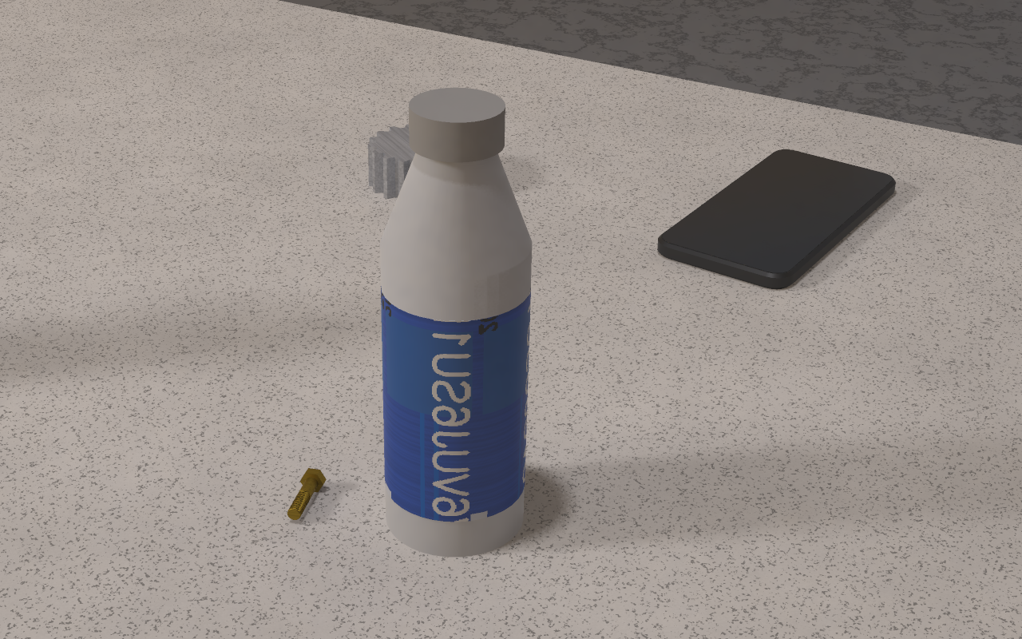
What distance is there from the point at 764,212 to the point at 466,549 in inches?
11.96

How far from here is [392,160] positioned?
78.6cm

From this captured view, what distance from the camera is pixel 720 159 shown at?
0.850 m

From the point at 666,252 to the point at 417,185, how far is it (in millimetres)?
274

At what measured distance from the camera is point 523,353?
515 mm

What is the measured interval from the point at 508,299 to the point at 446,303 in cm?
2.1

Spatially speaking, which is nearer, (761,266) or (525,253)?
(525,253)

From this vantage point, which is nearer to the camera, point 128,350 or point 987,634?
point 987,634

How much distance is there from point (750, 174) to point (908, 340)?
0.545 ft

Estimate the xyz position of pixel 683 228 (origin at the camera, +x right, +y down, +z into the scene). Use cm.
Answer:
(8.4, -4.4, 75.3)

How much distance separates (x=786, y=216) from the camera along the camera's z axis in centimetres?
76.7

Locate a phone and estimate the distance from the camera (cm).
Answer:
(777, 218), 76.5 cm

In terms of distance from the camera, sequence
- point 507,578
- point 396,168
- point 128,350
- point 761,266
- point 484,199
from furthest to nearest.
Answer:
point 396,168
point 761,266
point 128,350
point 507,578
point 484,199

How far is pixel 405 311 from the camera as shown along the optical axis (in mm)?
497

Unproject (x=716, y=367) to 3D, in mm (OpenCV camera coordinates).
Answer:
(86, 20, 654)

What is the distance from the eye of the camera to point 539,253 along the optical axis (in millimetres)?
744

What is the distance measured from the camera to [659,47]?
322.6 centimetres

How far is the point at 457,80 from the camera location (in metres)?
0.949

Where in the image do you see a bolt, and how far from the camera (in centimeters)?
(306, 492), 55.8 centimeters
